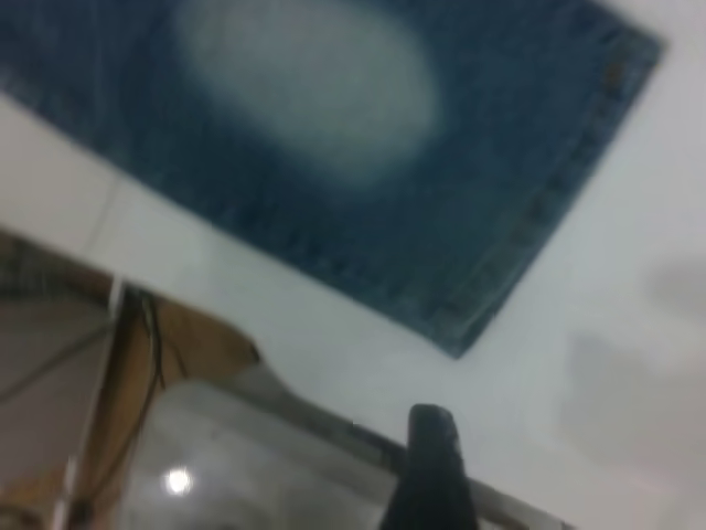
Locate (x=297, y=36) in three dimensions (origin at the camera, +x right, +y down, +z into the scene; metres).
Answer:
(-0.030, -0.142, 0.409)

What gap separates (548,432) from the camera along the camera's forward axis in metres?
0.357

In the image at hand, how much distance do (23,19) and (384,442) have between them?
0.389 m

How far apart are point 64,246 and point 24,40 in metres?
0.151

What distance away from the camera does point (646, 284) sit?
340 mm

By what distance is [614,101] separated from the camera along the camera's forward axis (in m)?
0.343

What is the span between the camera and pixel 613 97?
13.52 inches

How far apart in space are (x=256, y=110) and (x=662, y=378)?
0.276m

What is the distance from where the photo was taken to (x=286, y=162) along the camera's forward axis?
0.413 m

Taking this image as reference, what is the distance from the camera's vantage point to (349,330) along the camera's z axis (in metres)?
0.397

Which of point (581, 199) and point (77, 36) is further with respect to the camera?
point (77, 36)

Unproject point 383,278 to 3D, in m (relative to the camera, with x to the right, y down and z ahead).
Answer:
(0.021, 0.004, 0.388)

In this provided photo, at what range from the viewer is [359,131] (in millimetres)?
396

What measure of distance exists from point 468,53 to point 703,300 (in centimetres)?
17.6

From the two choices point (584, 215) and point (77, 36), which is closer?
point (584, 215)

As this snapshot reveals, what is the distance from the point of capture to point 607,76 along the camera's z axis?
13.52 inches

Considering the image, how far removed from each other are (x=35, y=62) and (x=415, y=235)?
30.7 centimetres

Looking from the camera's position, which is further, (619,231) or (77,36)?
(77,36)

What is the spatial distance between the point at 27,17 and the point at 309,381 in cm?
33.2

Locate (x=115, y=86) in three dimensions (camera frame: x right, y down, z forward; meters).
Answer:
(-0.157, -0.125, 0.458)

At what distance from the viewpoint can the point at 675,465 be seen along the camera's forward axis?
1.104ft
